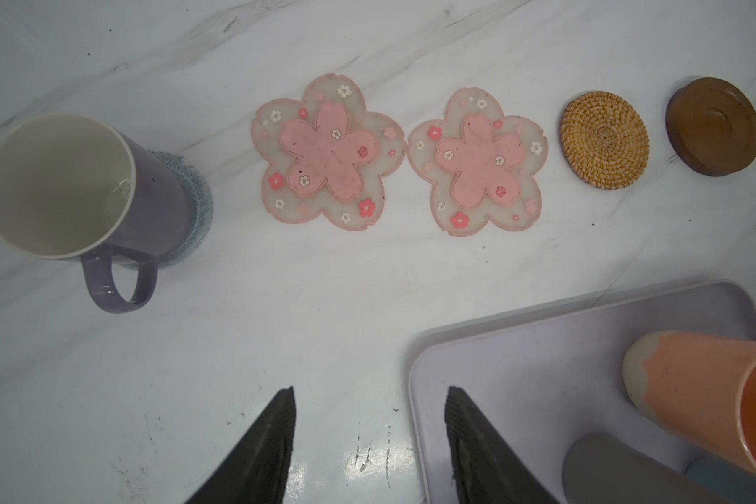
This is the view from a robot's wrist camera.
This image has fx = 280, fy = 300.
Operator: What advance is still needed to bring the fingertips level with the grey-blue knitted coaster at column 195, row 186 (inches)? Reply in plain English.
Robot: The grey-blue knitted coaster at column 195, row 186 is 7.9 inches ahead.
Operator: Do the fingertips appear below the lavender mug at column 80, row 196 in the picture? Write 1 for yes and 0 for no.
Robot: 1.
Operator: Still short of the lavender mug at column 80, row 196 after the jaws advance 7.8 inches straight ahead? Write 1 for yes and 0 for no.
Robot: 0
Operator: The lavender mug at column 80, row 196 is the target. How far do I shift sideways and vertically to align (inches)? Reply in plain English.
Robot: 9.1 inches to the left and 0.8 inches up should do it.
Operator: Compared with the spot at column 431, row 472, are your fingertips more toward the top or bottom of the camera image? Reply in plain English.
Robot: The fingertips are closer to the top edge than the spot at column 431, row 472.
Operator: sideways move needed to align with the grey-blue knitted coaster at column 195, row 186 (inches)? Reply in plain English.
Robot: For the grey-blue knitted coaster at column 195, row 186: 6.6 inches to the left.
